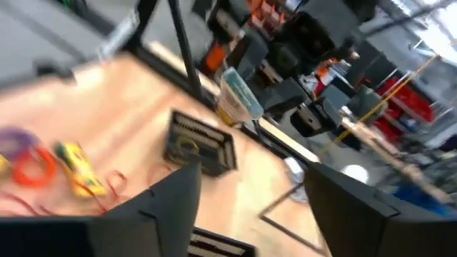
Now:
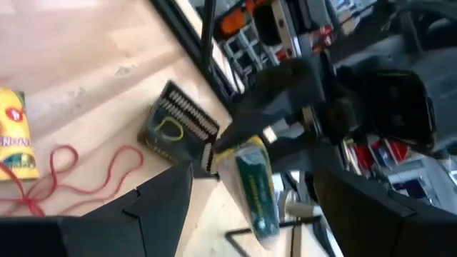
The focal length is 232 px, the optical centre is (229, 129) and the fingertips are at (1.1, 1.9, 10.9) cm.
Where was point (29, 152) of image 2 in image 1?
[95, 177]
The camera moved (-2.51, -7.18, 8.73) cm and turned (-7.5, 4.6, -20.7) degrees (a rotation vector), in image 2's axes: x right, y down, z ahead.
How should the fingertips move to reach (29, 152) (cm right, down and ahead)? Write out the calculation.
In image 1: (95, 177)
Lens distortion: small
With the camera's turn undone = (95, 177) rotated by (7.5, -4.6, 20.7) degrees = (67, 92)
Disparity in y = 92 - 152 = -60 px
Pixels from centre = 92 - 129 = -37 px
Depth = (focal length × move down - pixels from centre × move ahead) / disparity = (232 × (-7.18) - (-37) × 8.73) / (-60) = (-1665.76 - (-323.01)) / (-60) = -1342.75 / (-60) = 22.4 cm
Right of the camera ≈ -19.6 cm
Down from the camera ≈ 2.2 cm
From the fingertips = (right, down, depth) - fingertips = (-19.6, 2.2, 22.4) - (1.1, 1.9, 10.9) = (-20.7, 0.3, 11.5) cm
Between the fingers? no
